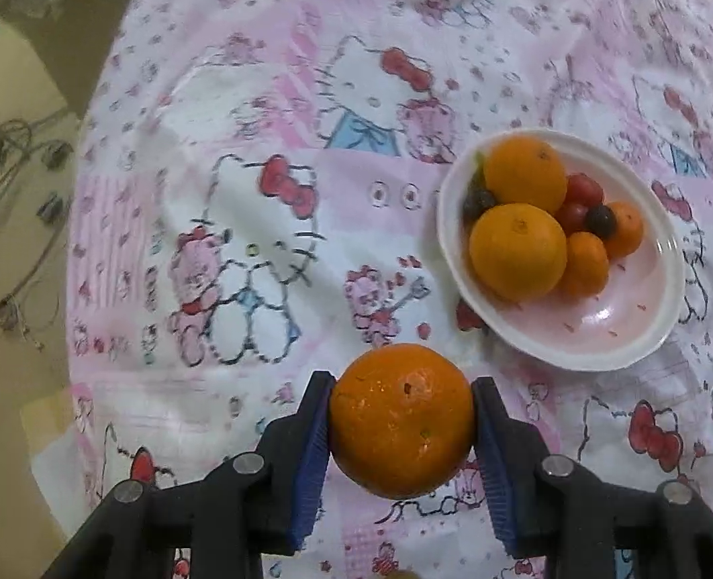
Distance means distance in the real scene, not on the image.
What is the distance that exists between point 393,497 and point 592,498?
5.4cm

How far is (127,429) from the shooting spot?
0.219 meters

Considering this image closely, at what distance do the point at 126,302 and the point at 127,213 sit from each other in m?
0.070

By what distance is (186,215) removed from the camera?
0.812ft

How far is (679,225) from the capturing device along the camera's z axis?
0.890ft

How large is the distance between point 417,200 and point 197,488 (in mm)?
234

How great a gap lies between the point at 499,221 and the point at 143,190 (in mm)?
248

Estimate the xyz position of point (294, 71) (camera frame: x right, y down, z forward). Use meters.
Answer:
(-0.052, -0.169, 0.290)

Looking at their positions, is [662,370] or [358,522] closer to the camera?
[358,522]

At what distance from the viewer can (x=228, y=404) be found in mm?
208

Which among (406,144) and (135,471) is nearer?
(135,471)

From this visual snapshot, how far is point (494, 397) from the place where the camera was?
100mm

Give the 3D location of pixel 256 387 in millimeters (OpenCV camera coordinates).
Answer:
(-54, 52, 211)

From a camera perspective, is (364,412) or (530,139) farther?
(530,139)

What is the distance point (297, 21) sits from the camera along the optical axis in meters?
0.305

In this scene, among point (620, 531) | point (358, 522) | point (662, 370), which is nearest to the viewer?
point (620, 531)

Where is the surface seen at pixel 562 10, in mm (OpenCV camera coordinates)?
(225, -320, 348)

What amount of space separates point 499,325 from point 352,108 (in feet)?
0.619

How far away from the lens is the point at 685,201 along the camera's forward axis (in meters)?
0.279

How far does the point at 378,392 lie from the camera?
97 mm

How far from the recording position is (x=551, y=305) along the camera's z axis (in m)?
0.258

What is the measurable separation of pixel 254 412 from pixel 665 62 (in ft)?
1.830

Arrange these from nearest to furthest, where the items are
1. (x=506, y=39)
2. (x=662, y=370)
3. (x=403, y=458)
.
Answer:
(x=403, y=458)
(x=662, y=370)
(x=506, y=39)
